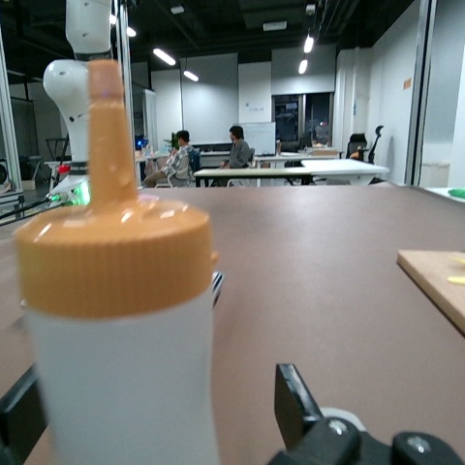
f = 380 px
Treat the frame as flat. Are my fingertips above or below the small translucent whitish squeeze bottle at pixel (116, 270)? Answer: Below.
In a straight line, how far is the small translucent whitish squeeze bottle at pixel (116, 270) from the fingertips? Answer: 4.0 inches.
